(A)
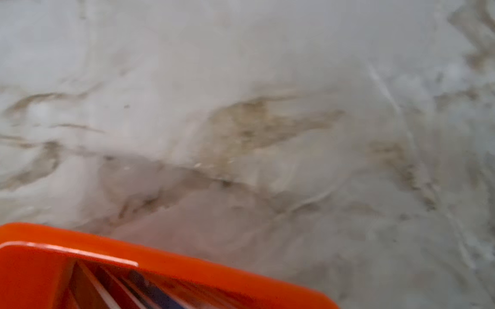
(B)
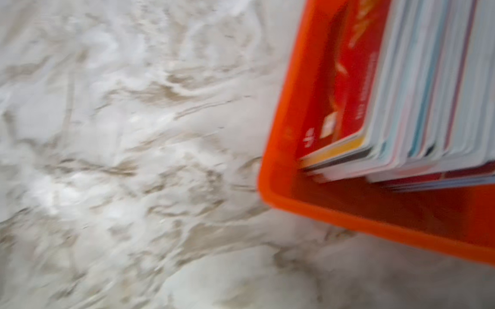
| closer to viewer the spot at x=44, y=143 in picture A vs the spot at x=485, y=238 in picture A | spot at x=44, y=143 in picture A |
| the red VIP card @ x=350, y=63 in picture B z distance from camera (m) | 0.152 |
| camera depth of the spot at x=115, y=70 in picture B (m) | 0.232 |
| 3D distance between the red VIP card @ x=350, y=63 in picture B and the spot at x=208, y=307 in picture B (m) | 0.138 |
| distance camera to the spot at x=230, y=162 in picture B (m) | 0.186 |
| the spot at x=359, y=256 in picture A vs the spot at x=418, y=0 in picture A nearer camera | spot at x=359, y=256 in picture A |
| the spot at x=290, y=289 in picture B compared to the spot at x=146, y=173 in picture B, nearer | spot at x=290, y=289 in picture B |
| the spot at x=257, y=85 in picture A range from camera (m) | 0.128 |
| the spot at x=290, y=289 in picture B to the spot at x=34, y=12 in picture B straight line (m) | 0.355 |
